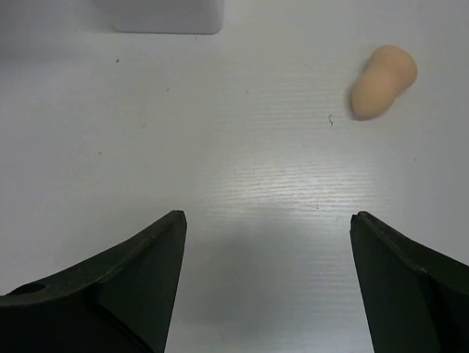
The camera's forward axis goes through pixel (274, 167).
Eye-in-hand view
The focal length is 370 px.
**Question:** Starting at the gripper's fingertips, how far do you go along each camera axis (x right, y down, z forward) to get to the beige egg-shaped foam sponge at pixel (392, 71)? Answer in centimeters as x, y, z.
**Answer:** 9.0, -9.2, 12.1

